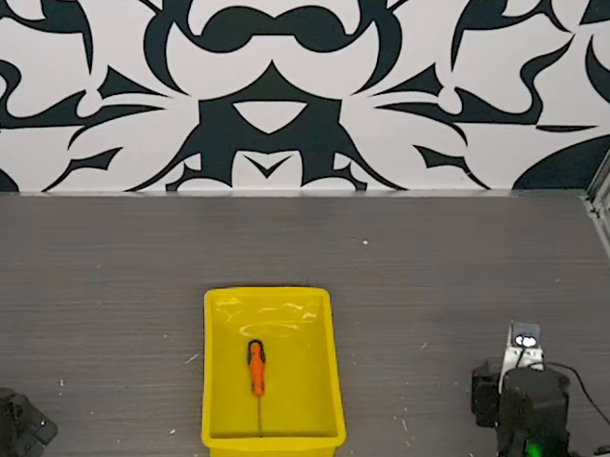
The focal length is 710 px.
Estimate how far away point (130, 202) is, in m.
1.243
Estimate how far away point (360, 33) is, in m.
1.049
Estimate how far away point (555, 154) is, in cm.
122.0
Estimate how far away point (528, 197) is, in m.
1.269
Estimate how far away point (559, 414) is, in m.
0.735
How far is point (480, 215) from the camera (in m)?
1.260
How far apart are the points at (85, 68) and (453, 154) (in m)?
0.634
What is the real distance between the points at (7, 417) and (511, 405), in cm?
52.2
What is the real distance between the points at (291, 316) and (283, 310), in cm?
1.5
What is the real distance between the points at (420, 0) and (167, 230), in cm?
56.2
